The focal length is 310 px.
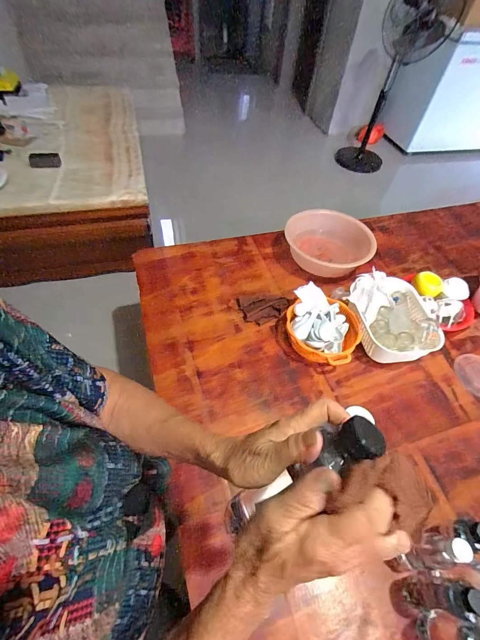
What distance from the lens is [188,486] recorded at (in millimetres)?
707

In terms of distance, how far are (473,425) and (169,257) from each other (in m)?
1.070

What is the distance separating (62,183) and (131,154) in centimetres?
40.7

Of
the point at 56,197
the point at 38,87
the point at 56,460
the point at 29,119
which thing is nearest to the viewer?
the point at 56,460

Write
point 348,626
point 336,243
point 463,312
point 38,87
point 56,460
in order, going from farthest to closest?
point 38,87, point 336,243, point 463,312, point 348,626, point 56,460

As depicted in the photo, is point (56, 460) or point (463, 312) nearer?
point (56, 460)

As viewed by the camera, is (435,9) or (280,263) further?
(435,9)

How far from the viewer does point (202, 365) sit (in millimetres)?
896

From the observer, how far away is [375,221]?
1.380 meters

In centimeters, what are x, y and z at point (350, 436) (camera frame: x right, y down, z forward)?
(8.2, 8.6, 23.2)

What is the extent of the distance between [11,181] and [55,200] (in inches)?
9.04

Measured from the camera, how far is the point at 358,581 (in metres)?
0.608

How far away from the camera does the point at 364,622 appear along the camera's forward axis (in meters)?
0.572

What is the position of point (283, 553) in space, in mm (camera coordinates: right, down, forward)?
(28, 154, 206)

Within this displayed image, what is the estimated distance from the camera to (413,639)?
0.560m

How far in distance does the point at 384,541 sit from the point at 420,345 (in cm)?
81.8

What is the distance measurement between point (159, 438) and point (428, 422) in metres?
0.786

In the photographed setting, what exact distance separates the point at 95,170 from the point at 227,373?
4.434 feet

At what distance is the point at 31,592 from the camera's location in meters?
0.197

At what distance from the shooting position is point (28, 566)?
20.5cm

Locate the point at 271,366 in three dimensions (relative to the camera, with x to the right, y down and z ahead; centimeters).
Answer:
(9.3, 13.5, 91.3)

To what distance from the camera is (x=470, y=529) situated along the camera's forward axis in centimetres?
54.2

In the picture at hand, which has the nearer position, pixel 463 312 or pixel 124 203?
pixel 463 312
